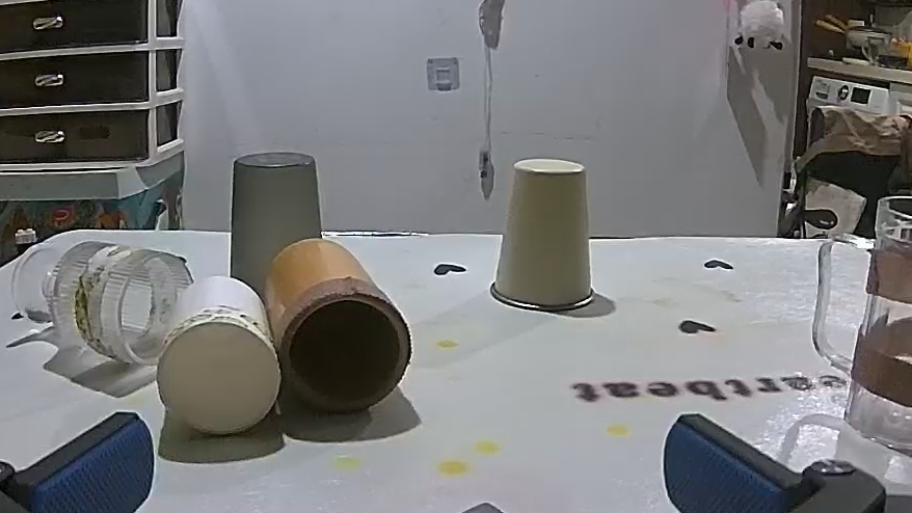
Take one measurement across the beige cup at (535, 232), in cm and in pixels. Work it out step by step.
Real span ≈ 6.4 cm
Edges: (506, 227), (587, 241)
Apparent span = √((587 - 506)² + (241 - 227)²) = 82 px
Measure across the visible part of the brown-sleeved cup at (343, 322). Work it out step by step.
Real span ≈ 7.1 cm
Edges: (274, 336), (399, 312)
Apparent span = √((399 - 274)² + (336 - 312)²) = 127 px
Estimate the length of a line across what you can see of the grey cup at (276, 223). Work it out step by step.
Real span ≈ 6.6 cm
Edges: (230, 222), (321, 224)
Apparent span = √((321 - 230)² + (224 - 222)²) = 91 px
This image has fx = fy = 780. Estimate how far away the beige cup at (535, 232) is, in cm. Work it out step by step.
Distance = focal length × real span / apparent span = 780 × 6.4 / 82 = 60.9 cm
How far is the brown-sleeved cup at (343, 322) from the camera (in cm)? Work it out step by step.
Distance = focal length × real span / apparent span = 780 × 7.1 / 127 = 43.6 cm
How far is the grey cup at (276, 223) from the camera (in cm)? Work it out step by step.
Distance = focal length × real span / apparent span = 780 × 6.6 / 91 = 56.6 cm
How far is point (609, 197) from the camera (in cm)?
136.9
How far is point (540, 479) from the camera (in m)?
0.360
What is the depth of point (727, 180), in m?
1.352
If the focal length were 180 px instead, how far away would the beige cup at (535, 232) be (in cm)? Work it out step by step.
Distance = focal length × real span / apparent span = 180 × 6.4 / 82 = 14.0 cm
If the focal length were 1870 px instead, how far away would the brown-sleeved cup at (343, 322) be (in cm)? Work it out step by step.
Distance = focal length × real span / apparent span = 1870 × 7.1 / 127 = 104.5 cm
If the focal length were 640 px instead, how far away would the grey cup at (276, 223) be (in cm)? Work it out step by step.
Distance = focal length × real span / apparent span = 640 × 6.6 / 91 = 46.4 cm
